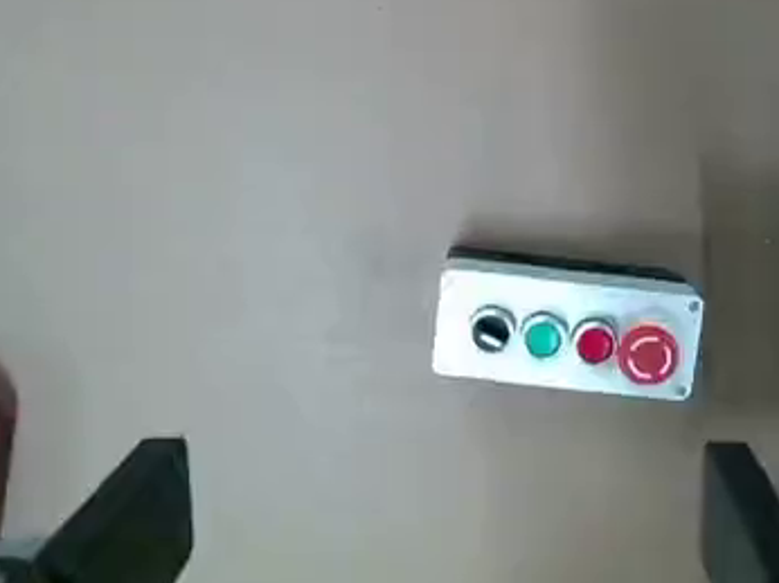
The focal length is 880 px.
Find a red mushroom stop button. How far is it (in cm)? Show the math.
Pixel: (647, 356)
Edges: (618, 354), (678, 354)
Apparent size = 678 - 618 = 60 px
Real size ≈ 3.8 cm
Distance = focal length × real size / apparent size = 880 × 3.8 / 60 = 55.7 cm
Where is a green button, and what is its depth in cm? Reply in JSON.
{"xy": [543, 334], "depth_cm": 55.4}
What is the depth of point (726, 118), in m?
0.612
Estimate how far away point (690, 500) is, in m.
0.651
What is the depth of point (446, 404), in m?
0.639
